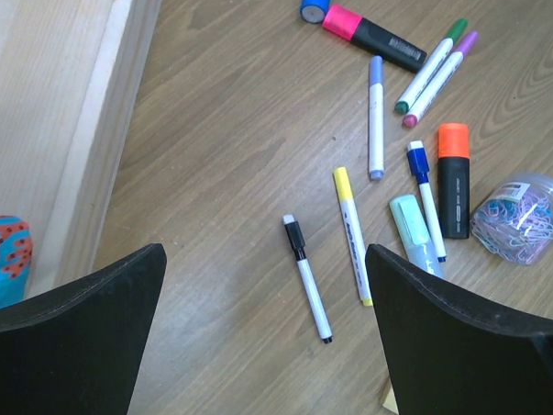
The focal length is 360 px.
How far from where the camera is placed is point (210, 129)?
0.339 metres

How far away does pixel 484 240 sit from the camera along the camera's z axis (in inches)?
12.34

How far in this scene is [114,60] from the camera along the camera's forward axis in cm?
29.4

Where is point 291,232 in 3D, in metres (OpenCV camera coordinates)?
(0.013, 0.021, 0.307)

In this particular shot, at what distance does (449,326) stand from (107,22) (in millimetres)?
340

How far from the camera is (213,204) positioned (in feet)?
1.063

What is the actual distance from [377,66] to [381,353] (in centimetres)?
26.3

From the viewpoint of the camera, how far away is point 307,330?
0.994 ft

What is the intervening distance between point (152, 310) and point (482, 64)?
38.5 cm

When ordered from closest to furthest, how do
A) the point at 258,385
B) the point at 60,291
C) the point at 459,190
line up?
the point at 60,291 → the point at 258,385 → the point at 459,190

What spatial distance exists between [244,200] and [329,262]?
0.093 metres

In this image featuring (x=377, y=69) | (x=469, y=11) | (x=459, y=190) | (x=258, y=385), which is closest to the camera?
(x=258, y=385)

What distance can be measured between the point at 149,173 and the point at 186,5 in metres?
0.182

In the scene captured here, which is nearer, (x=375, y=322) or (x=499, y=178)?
(x=375, y=322)

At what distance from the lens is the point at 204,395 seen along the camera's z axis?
29.1 centimetres

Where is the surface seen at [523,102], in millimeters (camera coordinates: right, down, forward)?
(245, -104, 351)

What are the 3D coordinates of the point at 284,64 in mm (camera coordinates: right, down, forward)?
(8, -141, 354)

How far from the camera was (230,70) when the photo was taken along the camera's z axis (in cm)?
35.2

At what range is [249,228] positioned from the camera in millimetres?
320

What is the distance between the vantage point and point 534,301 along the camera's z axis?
1.021 feet

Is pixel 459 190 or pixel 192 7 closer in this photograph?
pixel 459 190

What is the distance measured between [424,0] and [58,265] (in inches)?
16.65

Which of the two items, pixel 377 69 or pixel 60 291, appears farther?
pixel 377 69
